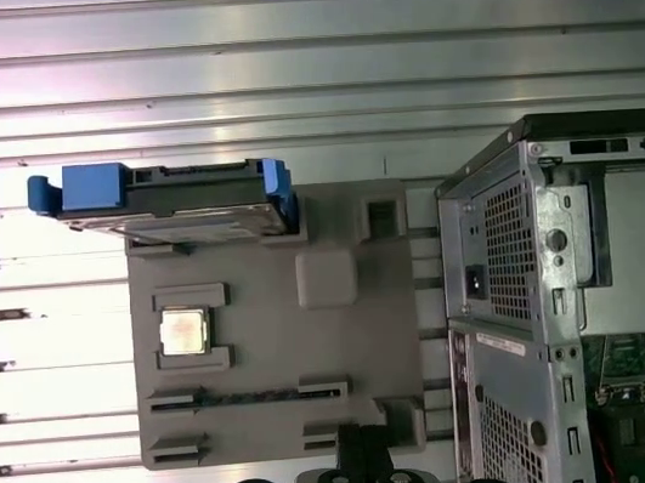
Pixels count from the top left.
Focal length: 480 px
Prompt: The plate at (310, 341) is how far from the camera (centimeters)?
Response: 36.5 cm

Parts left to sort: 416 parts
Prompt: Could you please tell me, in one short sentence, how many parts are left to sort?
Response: There are 416 parts left to sort.

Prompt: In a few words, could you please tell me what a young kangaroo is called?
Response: A joey

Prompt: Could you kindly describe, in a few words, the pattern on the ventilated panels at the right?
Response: A grid of small holes

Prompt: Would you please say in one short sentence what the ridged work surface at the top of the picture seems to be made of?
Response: It seems to be made of bare, silvery metal.

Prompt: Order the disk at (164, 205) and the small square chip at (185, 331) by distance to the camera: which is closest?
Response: the disk

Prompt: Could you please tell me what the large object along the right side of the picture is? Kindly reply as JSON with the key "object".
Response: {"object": "open computer case"}

